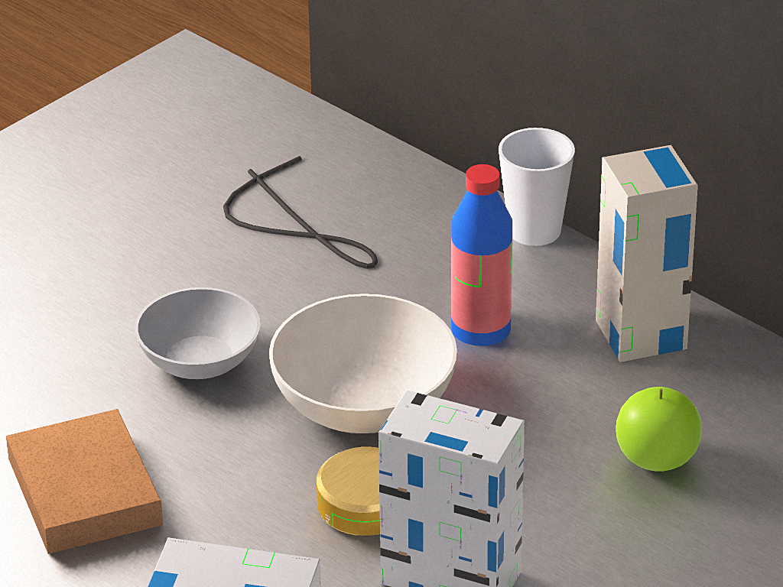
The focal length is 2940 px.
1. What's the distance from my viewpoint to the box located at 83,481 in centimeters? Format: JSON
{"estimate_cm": 253}
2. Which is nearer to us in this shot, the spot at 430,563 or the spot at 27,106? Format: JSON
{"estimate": "spot at 430,563"}
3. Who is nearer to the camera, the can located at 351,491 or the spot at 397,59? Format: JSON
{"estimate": "can located at 351,491"}
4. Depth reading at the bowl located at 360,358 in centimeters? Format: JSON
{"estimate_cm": 269}
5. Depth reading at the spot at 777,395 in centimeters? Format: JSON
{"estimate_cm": 266}
